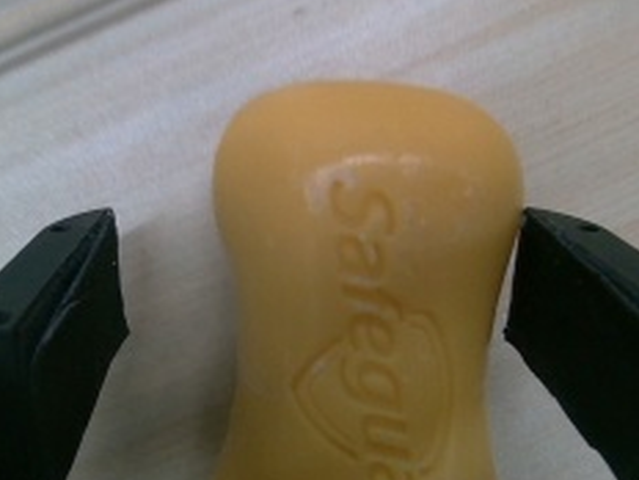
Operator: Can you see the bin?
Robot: No
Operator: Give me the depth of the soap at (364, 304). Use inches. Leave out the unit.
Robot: 3.0
